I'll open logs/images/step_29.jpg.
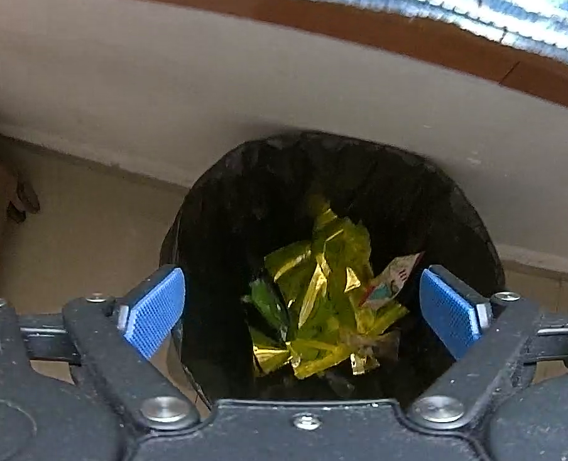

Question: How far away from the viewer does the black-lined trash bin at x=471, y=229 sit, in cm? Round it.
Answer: 39

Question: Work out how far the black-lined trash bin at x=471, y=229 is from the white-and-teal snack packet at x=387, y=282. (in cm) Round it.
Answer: 12

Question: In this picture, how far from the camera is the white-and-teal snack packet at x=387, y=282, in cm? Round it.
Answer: 48

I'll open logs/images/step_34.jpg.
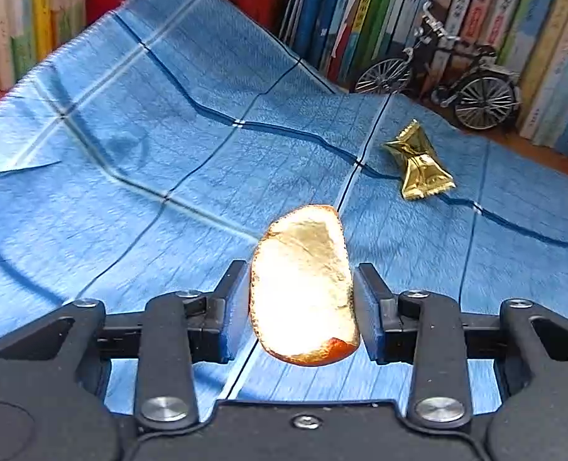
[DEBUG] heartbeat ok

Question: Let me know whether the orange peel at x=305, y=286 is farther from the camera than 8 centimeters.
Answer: yep

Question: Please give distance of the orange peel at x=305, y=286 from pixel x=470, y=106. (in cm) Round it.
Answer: 37

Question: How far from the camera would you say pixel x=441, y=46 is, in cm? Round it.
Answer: 40

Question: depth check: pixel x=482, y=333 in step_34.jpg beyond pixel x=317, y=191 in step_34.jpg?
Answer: nope

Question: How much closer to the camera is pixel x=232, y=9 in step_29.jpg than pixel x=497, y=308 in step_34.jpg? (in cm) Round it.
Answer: 10

